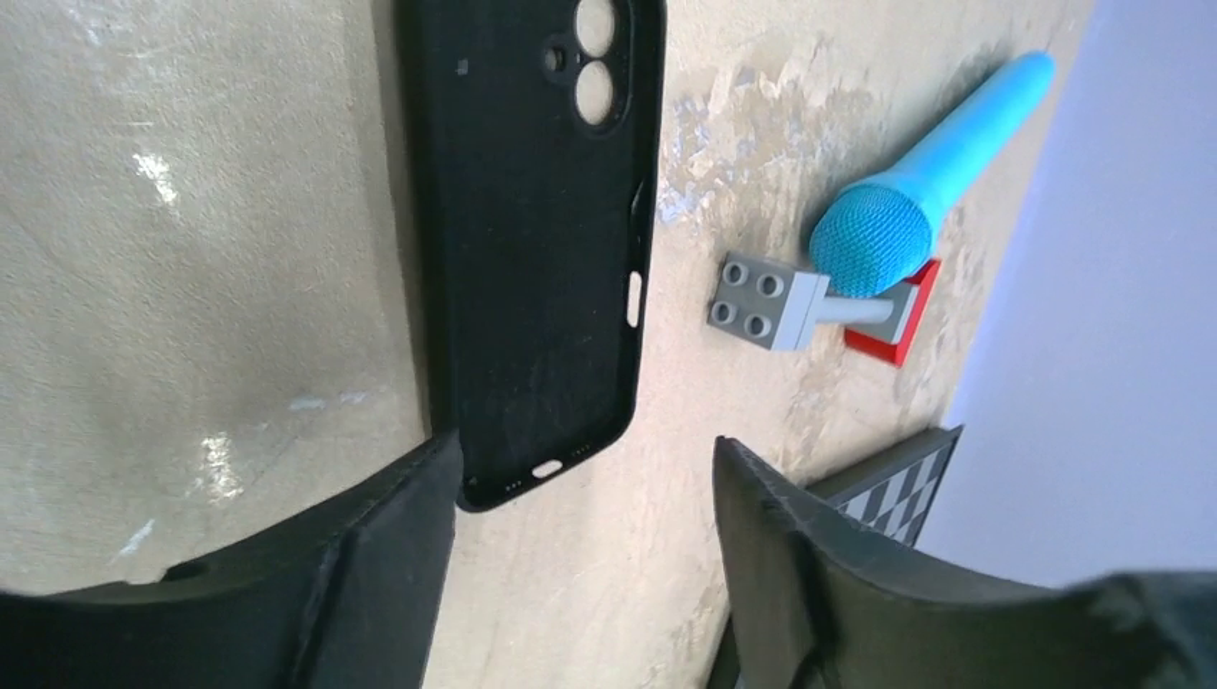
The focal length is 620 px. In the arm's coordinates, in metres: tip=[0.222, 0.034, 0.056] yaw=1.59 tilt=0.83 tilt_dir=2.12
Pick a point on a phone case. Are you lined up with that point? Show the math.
Phone case: pixel (530, 230)
Going straight down, the gripper lands at: (480, 381)
Error right in the image ≈ 0.021 m
Error up in the image ≈ 0.042 m
Image right, in the arm's axes = (cos(yaw), sin(yaw)) = (cos(1.59), sin(1.59)) = (-0.019, 1.000)
Image up, in the arm's axes = (-sin(yaw), cos(yaw)) = (-1.000, -0.019)
Move = error right * image right + error up * image up = 0.021 * (-0.019, 1.000) + 0.042 * (-1.000, -0.019) = (-0.042, 0.020) m
Goal = tip + move = (0.222, 0.034) + (-0.042, 0.020) = (0.180, 0.054) m
Length of the move = sqrt((-0.042)^2 + 0.020^2) = 0.047 m
Lined up (within 0.02 m)? 0.047 >= 0.02, so no
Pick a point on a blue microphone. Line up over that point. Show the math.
Blue microphone: pixel (934, 158)
Going straight down, the gripper lands at: (480, 381)
Error right in the image ≈ 0.236 m
Error up in the image ≈ 0.041 m
Image right, in the arm's axes = (cos(yaw), sin(yaw)) = (cos(1.59), sin(1.59)) = (-0.019, 1.000)
Image up, in the arm's axes = (-sin(yaw), cos(yaw)) = (-1.000, -0.019)
Move = error right * image right + error up * image up = 0.236 * (-0.019, 1.000) + 0.041 * (-1.000, -0.019) = (-0.045, 0.235) m
Goal = tip + move = (0.222, 0.034) + (-0.045, 0.235) = (0.177, 0.269) m
Length of the move = sqrt((-0.045)^2 + 0.235^2) = 0.239 m
Lined up to begin with (within 0.02 m)? 0.239 >= 0.02, so no
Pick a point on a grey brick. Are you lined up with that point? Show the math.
Grey brick: pixel (769, 299)
Going straight down, the gripper lands at: (480, 381)
Error right in the image ≈ 0.114 m
Error up in the image ≈ 0.002 m
Image right, in the arm's axes = (cos(yaw), sin(yaw)) = (cos(1.59), sin(1.59)) = (-0.019, 1.000)
Image up, in the arm's axes = (-sin(yaw), cos(yaw)) = (-1.000, -0.019)
Move = error right * image right + error up * image up = 0.114 * (-0.019, 1.000) + 0.002 * (-1.000, -0.019) = (-0.004, 0.114) m
Goal = tip + move = (0.222, 0.034) + (-0.004, 0.114) = (0.218, 0.148) m
Length of the move = sqrt((-0.004)^2 + 0.114^2) = 0.114 m
Lined up (within 0.02 m)? 0.114 >= 0.02, so no
